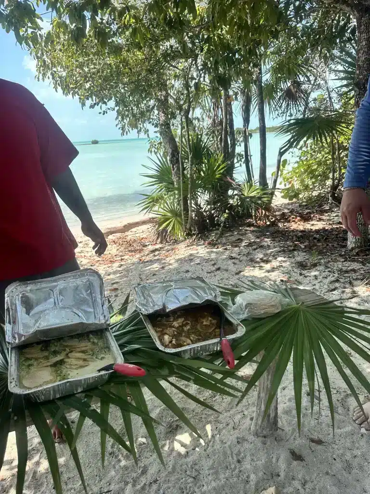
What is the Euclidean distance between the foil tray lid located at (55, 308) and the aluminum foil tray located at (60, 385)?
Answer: The straight-line distance between the foil tray lid located at (55, 308) and the aluminum foil tray located at (60, 385) is 0.32 metres.
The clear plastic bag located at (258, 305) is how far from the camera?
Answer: The clear plastic bag located at (258, 305) has a depth from the camera of 1.62 metres.
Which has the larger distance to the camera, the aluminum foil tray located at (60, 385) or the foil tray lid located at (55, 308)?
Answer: Checking the aluminum foil tray located at (60, 385) against the foil tray lid located at (55, 308), the farther from the camera turns out to be the foil tray lid.
